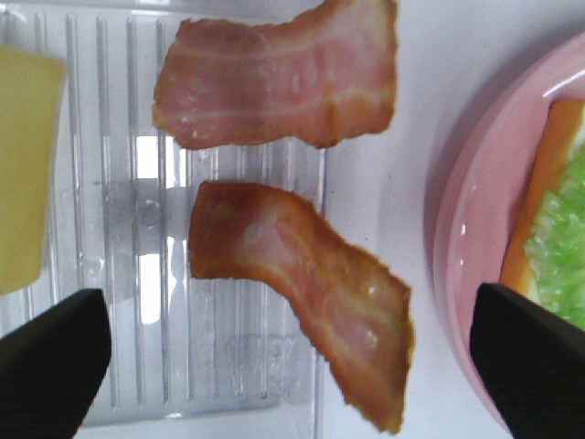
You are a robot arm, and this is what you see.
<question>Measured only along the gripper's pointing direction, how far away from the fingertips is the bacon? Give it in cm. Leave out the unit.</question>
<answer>4.0</answer>
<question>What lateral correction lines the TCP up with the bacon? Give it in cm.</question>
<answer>right: 0.5</answer>
